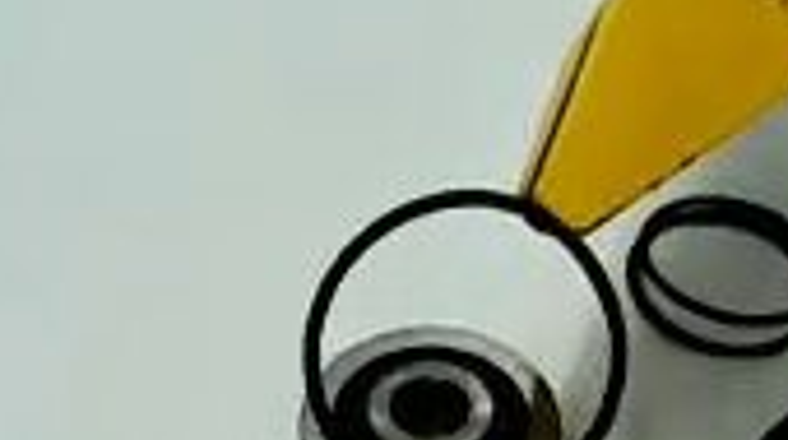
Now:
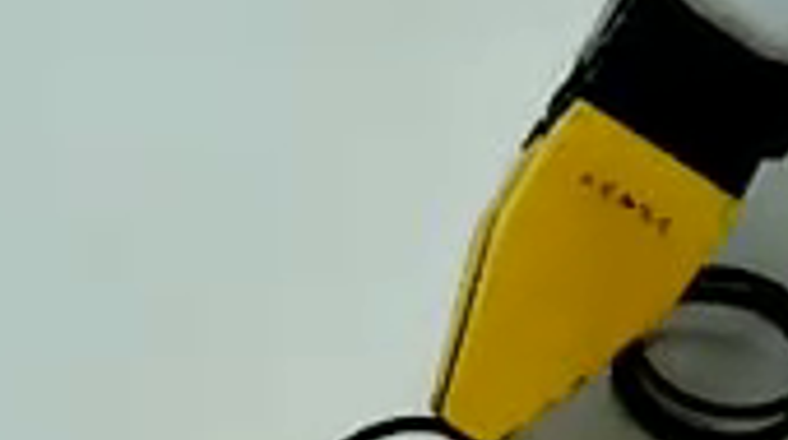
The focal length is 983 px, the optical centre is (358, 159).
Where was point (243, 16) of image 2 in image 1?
out of view
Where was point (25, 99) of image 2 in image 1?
[64, 15]
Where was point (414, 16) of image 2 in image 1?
out of view
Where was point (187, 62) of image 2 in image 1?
out of view
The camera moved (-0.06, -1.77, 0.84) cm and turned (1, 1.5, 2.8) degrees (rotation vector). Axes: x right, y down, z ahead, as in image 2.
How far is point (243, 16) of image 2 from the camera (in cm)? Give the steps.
Same point in image 1: out of view, so can't triangulate
Estimated depth ≈ 33.4 cm
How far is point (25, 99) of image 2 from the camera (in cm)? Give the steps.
Same point in image 1: (64, 15)
Lens distortion: too large to triangulate
Estimated depth ≈ 29.8 cm
